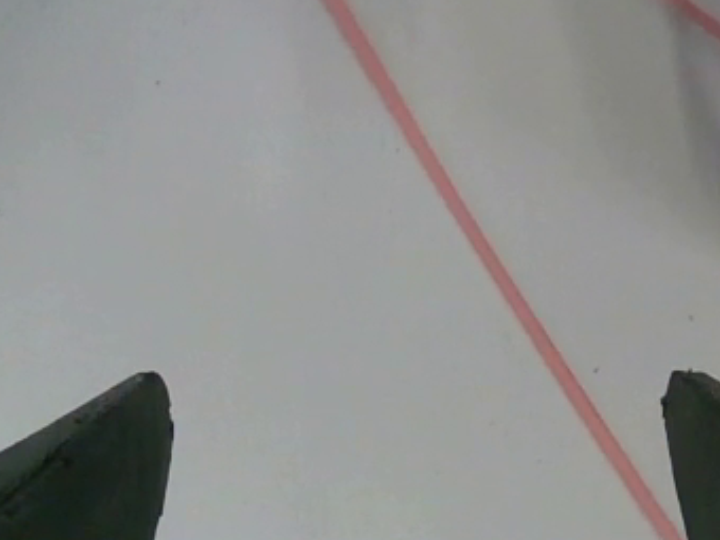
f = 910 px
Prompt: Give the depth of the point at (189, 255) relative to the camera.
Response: 24.2 cm

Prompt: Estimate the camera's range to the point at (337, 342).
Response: 25.0 cm

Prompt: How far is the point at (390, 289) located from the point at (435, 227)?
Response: 2.2 cm

